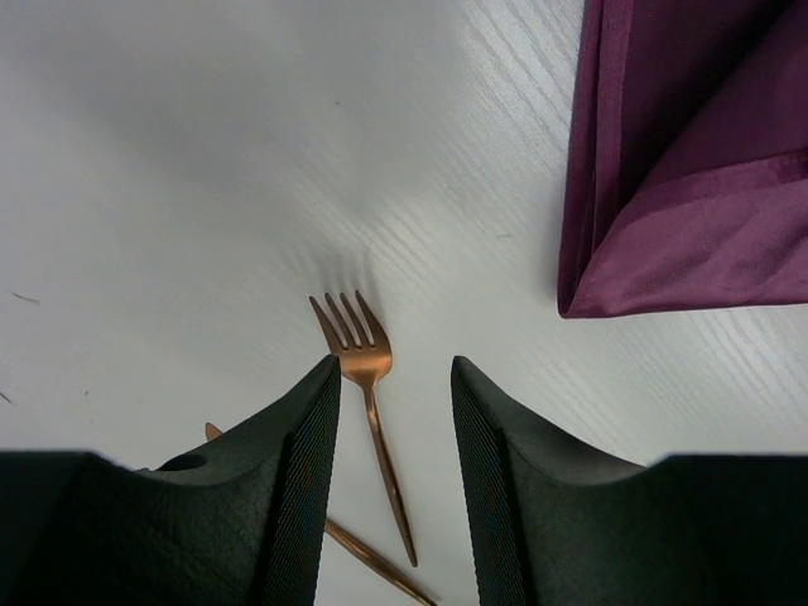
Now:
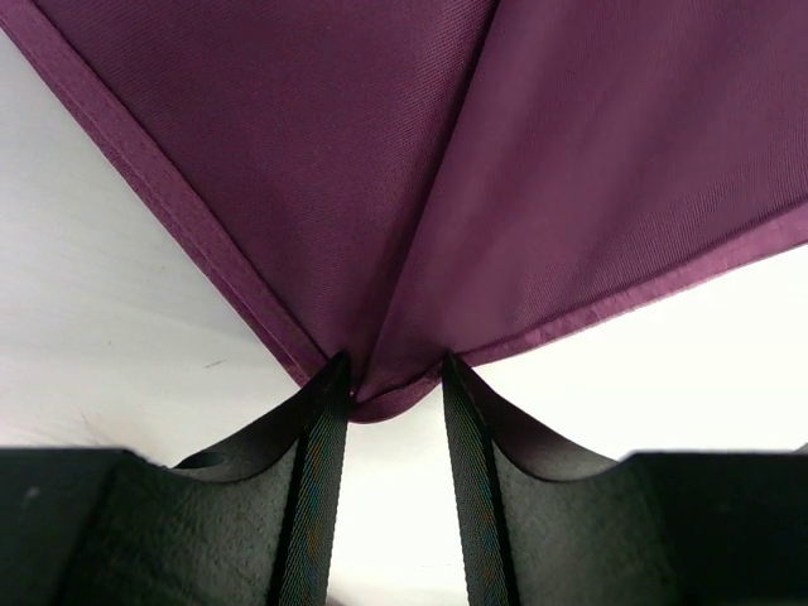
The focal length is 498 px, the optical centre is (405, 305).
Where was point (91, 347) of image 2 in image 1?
[429, 188]
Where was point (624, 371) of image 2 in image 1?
[755, 356]
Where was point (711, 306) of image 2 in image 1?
out of view
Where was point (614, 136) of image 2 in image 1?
out of view
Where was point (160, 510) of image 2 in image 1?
on the gripper
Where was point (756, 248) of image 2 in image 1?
out of view
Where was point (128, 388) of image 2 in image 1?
[424, 233]
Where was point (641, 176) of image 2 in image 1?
out of view
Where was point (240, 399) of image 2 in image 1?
[495, 276]
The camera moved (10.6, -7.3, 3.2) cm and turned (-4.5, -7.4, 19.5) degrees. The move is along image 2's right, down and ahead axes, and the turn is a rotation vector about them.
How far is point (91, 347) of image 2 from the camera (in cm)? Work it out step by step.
Same point in image 1: (429, 188)
Lens distortion: small
With the camera's turn undone = (429, 188) rotated by (4.5, 7.4, -19.5) degrees = (445, 133)
Disparity in x = 445 − 91 = 354 px
Pixels from centre = 445 − 405 = 40 px
Depth = (focal length × move right − pixels from centre × move ahead) ÷ disparity = (498 × 10.6 − 40 × 3.2) ÷ 354 = (5278.8 − 128) ÷ 354 = 5150.8 ÷ 354 = 14.6 cm
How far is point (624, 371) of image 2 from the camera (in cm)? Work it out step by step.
Same point in image 1: (755, 356)
Lens distortion: small
With the camera's turn undone = (755, 356) rotated by (4.5, 7.4, -19.5) degrees = (852, 176)
Disparity in x = 852 − 624 = 228 px
Pixels from centre = 852 − 405 = 447 px
Depth = (focal length × move right − pixels from centre × move ahead) ÷ disparity = (498 × 10.6 − 447 × 3.2) ÷ 228 = (5278.8 − 1430.4) ÷ 228 = 3848.4 ÷ 228 = 16.9 cm
